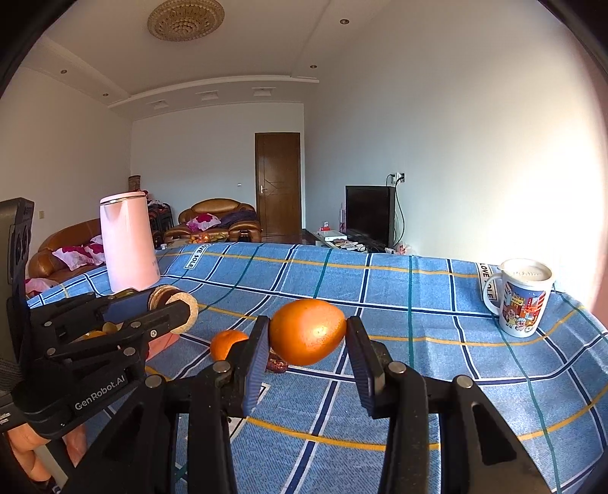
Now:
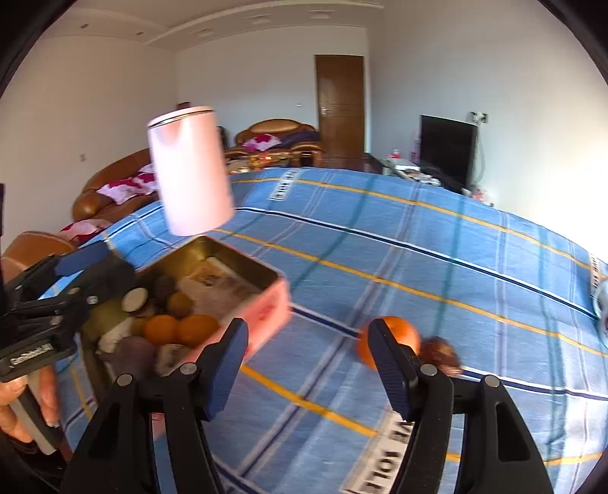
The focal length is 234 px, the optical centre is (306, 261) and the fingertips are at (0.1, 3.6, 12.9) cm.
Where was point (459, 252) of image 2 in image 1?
[322, 292]
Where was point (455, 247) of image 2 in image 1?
[318, 289]
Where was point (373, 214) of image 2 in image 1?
[254, 273]
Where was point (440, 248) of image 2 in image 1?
[304, 292]
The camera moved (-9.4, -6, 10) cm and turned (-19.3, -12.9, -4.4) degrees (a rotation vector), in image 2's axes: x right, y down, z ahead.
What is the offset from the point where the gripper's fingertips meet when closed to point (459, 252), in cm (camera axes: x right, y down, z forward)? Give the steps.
In image 1: (322, 292)
Lens distortion: too large to triangulate
Estimated depth: about 26.7 cm
Right of the camera: about 20.6 cm
Down from the camera: about -1.2 cm
Offset = (right, down, depth) - fingertips = (20.6, -1.2, 26.7) - (0.1, 3.6, 12.9) = (20.5, -4.8, 13.8) cm
Between the fingers? no
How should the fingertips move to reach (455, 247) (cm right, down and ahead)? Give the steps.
In image 1: (318, 289)
Lens distortion: too large to triangulate
Estimated depth: about 27.2 cm
Right of the camera: about 20.3 cm
Down from the camera: about -2.0 cm
Offset = (right, down, depth) - fingertips = (20.3, -2.0, 27.2) - (0.1, 3.6, 12.9) = (20.2, -5.6, 14.3) cm
Between the fingers? no
